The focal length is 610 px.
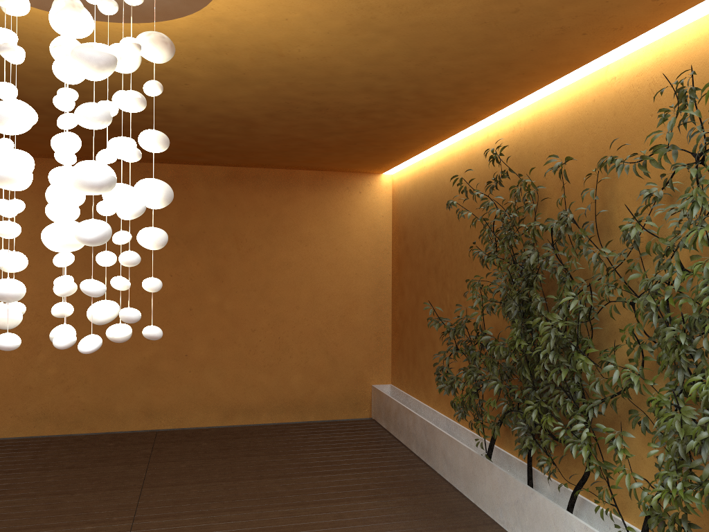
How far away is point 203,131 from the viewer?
5.35m

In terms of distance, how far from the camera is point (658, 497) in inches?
104

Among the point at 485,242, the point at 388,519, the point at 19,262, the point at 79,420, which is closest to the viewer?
the point at 19,262

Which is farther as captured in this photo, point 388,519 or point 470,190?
point 470,190

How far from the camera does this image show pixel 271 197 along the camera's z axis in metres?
7.25

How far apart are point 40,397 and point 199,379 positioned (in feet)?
5.48

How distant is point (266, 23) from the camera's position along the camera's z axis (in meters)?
3.02

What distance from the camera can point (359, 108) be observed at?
4.58 m

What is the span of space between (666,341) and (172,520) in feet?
11.3

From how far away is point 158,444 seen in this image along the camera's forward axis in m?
6.27

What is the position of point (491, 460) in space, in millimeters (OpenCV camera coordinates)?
(1020, 1454, 4582)

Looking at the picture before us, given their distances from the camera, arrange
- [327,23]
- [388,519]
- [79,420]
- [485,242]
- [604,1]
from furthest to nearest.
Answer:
[79,420]
[485,242]
[388,519]
[327,23]
[604,1]

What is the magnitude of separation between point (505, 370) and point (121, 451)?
3892mm

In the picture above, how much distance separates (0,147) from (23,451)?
4841 mm

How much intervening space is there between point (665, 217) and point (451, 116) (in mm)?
2315

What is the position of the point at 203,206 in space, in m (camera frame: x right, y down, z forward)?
(-1.73, -0.69, 7.06)

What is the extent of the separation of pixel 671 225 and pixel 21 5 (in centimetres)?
269

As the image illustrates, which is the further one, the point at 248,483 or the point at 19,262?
the point at 248,483

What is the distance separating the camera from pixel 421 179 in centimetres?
662

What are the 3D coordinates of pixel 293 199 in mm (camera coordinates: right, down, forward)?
(-730, -788, 7317)

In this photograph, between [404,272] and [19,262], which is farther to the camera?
[404,272]

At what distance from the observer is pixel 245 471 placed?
5.44 metres

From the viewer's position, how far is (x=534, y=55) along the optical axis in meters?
3.46
